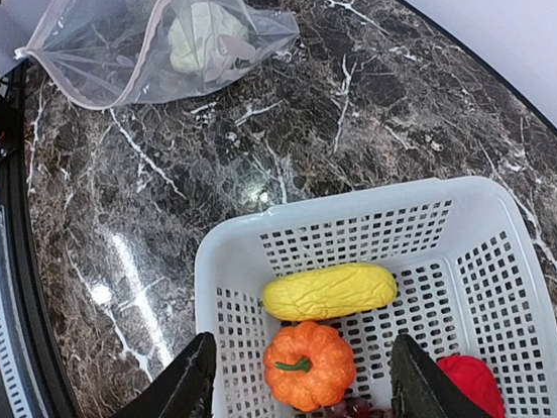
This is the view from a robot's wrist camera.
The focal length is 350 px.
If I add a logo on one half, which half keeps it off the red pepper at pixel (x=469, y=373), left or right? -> Left.
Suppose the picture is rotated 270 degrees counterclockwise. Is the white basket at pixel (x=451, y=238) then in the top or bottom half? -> Bottom.
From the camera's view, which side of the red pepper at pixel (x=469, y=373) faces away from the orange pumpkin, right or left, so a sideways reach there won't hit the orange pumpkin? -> Right.
